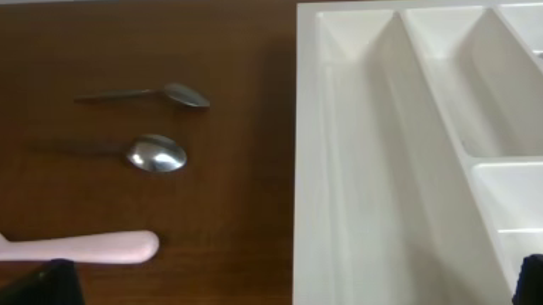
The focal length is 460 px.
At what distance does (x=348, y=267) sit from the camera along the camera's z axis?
0.860 ft

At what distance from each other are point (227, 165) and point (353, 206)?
0.316ft

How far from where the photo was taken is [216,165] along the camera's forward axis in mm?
336

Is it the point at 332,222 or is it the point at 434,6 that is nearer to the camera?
the point at 332,222

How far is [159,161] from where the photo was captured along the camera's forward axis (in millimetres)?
334

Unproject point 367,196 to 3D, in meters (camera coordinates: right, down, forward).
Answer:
(0.063, 0.028, 0.300)

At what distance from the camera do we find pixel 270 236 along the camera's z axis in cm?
28.4

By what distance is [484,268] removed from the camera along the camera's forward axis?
210 millimetres

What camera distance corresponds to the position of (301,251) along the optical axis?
20.9 centimetres

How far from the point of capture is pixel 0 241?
29.8 cm

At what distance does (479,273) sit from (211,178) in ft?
0.603

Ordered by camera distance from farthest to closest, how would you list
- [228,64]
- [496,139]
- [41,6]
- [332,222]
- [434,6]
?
[41,6]
[228,64]
[434,6]
[496,139]
[332,222]

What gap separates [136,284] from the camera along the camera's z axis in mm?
269

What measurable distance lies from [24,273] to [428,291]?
23.0 centimetres

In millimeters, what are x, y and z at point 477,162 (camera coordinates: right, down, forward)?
(113, 6, 246)

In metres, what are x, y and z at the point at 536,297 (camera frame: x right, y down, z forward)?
(0.051, 0.028, 0.087)

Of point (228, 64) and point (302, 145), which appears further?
point (228, 64)

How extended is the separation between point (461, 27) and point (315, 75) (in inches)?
6.72

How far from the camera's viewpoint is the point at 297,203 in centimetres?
23.0

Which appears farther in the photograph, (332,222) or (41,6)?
(41,6)

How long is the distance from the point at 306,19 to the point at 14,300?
0.343 metres

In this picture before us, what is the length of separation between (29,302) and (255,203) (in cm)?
22.5

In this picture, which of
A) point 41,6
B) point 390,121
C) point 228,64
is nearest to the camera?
point 390,121
